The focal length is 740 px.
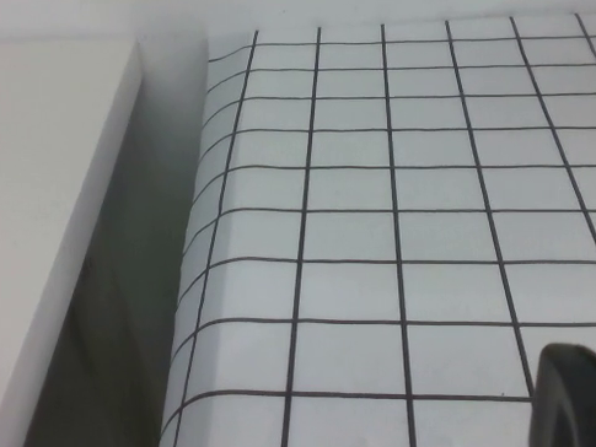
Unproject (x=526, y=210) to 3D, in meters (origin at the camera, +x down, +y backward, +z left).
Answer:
(-0.006, -0.358, -0.110)

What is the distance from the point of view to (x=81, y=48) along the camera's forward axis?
541mm

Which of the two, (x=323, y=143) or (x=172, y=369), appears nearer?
(x=172, y=369)

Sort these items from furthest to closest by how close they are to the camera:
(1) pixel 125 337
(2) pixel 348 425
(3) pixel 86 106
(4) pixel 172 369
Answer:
(1) pixel 125 337 → (3) pixel 86 106 → (4) pixel 172 369 → (2) pixel 348 425

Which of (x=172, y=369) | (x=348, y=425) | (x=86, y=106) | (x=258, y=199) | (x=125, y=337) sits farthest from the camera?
(x=125, y=337)

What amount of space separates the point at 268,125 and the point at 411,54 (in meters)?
0.124

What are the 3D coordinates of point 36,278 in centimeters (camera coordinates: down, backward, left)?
(2.5, -34.9, 12.2)

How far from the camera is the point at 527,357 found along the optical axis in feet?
0.947

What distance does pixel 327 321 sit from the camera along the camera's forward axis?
1.010 feet

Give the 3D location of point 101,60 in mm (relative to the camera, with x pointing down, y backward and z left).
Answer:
(-115, -523, 138)

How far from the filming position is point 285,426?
10.61 inches

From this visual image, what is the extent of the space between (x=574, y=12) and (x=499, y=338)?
316 millimetres

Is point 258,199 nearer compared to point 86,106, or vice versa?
point 258,199

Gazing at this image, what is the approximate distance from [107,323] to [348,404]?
1.376ft

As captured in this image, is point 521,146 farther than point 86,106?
No

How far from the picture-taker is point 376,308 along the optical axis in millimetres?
312

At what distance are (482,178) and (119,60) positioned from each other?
0.277 metres

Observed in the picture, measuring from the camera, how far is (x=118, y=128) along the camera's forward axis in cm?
48.1

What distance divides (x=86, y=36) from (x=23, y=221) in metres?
0.215

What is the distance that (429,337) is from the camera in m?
0.299

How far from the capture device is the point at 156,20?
1.759 ft

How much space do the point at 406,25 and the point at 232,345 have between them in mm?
314

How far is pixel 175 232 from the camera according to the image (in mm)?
663
